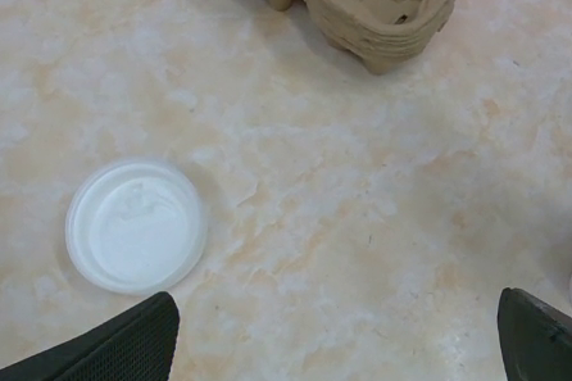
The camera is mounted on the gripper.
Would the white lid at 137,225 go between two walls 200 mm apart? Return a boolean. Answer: true
